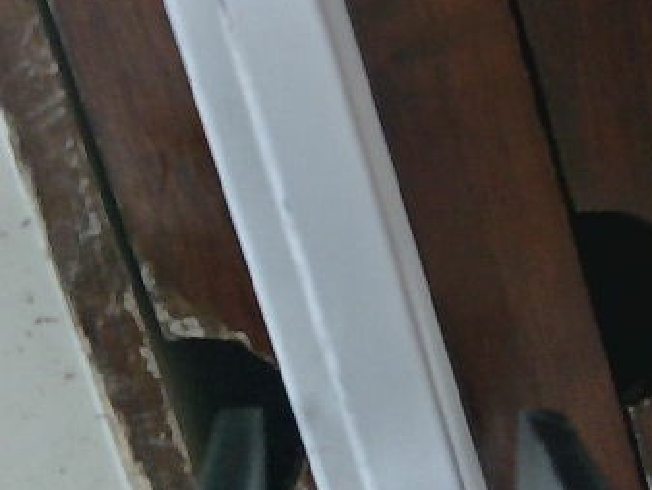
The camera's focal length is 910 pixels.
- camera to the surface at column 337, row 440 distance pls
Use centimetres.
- about 14.9 cm
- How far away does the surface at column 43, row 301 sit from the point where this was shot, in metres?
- about 0.168 m
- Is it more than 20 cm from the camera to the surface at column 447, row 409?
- no
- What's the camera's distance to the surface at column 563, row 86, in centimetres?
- about 16.6 cm
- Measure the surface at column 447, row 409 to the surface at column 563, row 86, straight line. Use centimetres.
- about 6.3 cm
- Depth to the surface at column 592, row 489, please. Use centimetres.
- about 11.9 cm
